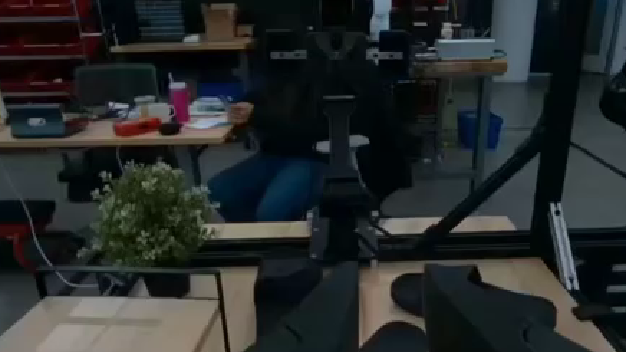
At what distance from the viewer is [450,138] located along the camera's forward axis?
154.90 inches

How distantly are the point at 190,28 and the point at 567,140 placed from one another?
3.948 m

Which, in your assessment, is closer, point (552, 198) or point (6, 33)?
point (552, 198)

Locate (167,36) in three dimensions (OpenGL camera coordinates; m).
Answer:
(-1.213, 1.162, -4.092)

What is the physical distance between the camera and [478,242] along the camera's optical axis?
85.0 cm

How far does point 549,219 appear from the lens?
78.0 centimetres

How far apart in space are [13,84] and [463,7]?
4.333m

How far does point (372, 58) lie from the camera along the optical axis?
0.606 m

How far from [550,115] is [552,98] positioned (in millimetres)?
27

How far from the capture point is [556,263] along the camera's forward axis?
2.511ft

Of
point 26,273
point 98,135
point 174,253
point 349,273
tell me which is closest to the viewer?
point 349,273

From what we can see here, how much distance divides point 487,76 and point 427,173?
797 millimetres

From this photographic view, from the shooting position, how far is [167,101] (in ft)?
7.944

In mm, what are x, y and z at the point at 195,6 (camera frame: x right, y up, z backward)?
(-986, 1436, -4150)

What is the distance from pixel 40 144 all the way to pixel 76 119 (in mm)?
218

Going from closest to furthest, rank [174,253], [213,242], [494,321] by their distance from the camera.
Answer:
[494,321], [174,253], [213,242]

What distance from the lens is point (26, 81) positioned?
4009 millimetres

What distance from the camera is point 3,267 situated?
261.2 centimetres

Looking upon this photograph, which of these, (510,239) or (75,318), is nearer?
(75,318)

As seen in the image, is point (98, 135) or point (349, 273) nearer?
point (349, 273)

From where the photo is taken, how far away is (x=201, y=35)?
13.694 ft

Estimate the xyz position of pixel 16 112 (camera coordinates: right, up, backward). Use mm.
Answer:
(-1235, 259, -2054)

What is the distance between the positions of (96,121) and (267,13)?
2272 millimetres
